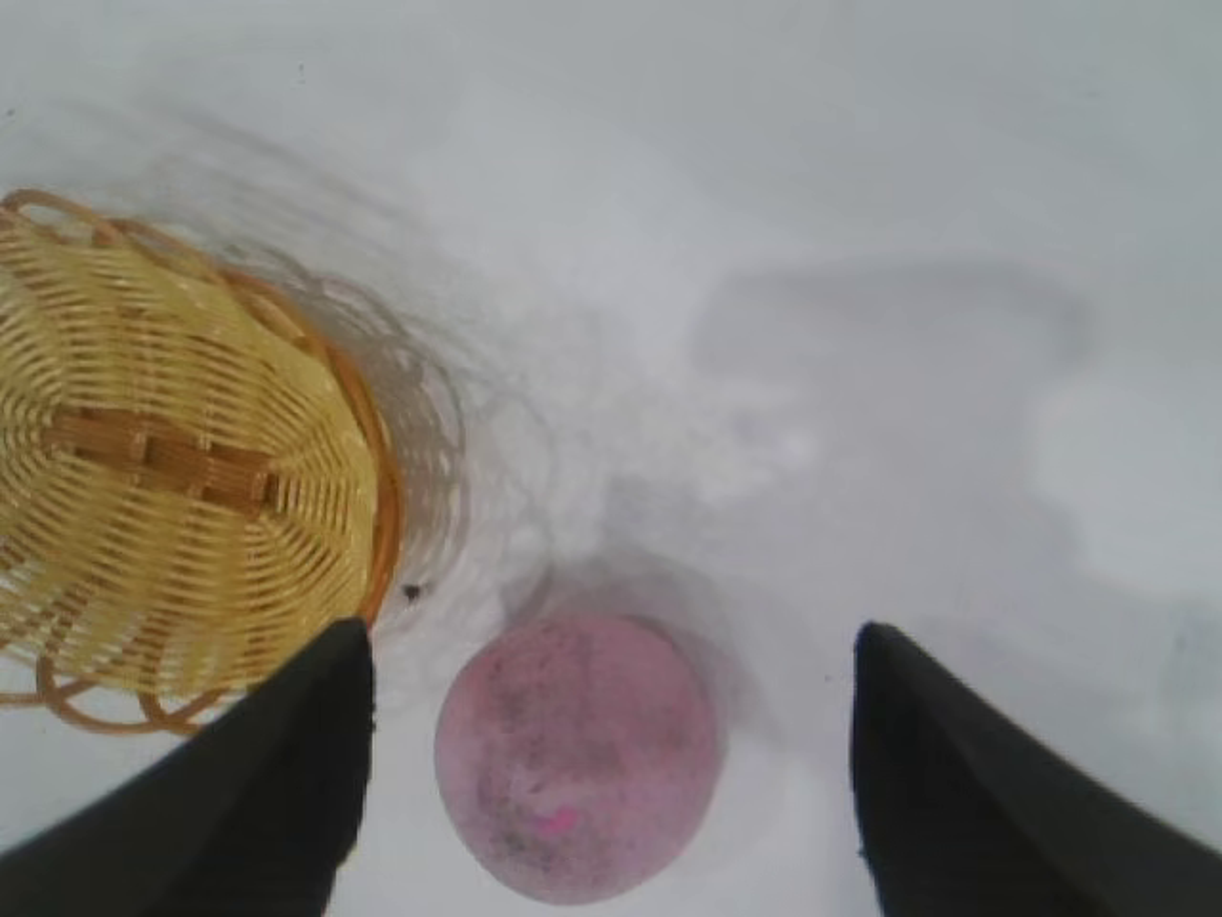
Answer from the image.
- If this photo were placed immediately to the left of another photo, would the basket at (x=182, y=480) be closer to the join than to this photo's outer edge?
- no
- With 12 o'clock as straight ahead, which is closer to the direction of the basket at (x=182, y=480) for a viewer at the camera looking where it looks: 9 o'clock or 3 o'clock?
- 9 o'clock
